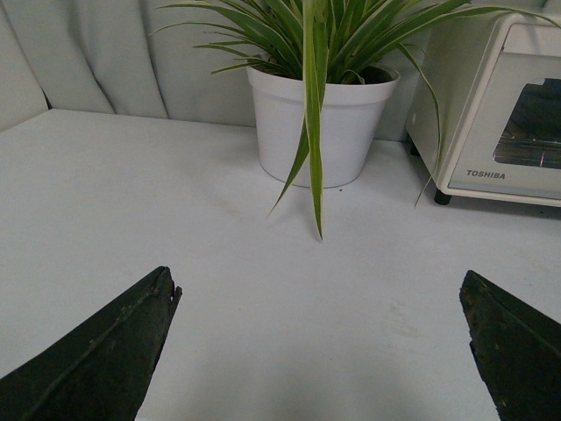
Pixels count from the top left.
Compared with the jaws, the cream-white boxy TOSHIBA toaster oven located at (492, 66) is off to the right.
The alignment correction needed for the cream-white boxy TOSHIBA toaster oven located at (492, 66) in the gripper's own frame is 18 cm to the right and 3 cm up.
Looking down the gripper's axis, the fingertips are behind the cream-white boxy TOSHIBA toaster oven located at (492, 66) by 25 cm.
